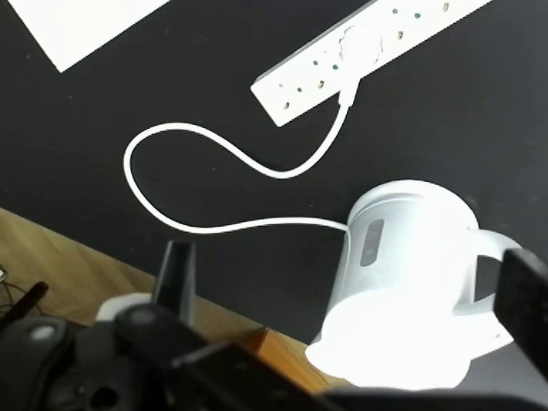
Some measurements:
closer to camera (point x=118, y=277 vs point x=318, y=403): point x=318, y=403
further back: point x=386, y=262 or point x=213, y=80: point x=213, y=80
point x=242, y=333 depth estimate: 1.948 meters
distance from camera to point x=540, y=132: 0.532 meters
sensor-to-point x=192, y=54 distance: 0.587 meters
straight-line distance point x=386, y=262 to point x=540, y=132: 0.194 meters
